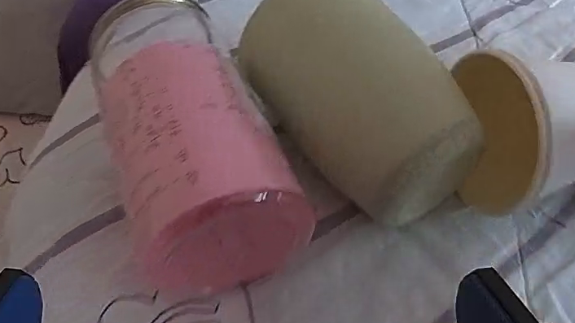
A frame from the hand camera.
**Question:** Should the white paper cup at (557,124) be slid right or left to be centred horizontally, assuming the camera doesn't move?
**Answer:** Left.

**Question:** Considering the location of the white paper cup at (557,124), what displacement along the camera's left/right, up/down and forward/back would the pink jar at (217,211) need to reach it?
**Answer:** Right by 13.0 cm; up by 2.9 cm; forward by 0.8 cm.

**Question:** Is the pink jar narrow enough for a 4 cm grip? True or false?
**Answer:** False.

